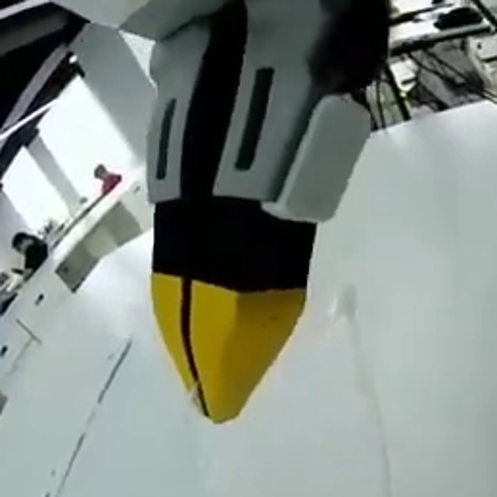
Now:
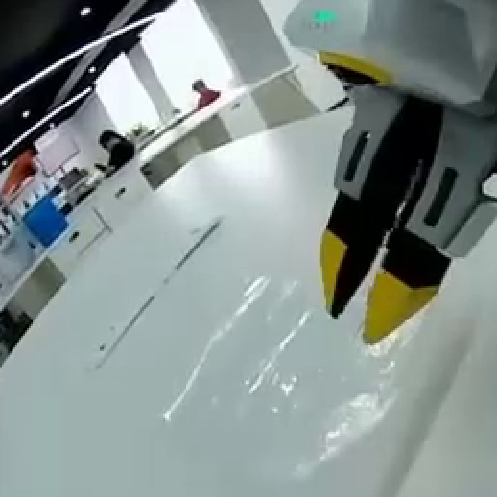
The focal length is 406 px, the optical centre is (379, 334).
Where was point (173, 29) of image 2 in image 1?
[68, 116]
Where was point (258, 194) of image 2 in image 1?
hidden
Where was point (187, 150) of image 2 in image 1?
[99, 244]
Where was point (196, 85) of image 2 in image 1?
[98, 171]
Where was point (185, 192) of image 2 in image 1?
[102, 297]
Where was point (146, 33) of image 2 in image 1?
[43, 124]
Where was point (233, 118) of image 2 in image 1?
[136, 202]
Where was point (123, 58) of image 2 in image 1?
[25, 152]
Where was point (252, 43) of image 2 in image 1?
[145, 119]
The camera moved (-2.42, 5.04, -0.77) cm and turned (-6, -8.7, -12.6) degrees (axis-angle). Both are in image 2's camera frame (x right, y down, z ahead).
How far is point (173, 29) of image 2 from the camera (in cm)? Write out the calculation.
In image 1: (68, 116)
Lens distortion: too large to triangulate
Depth by eye ≈ 389.7 cm
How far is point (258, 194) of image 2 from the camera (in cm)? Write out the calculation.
In image 1: hidden, so can't triangulate
Depth by eye ≈ 59.9 cm
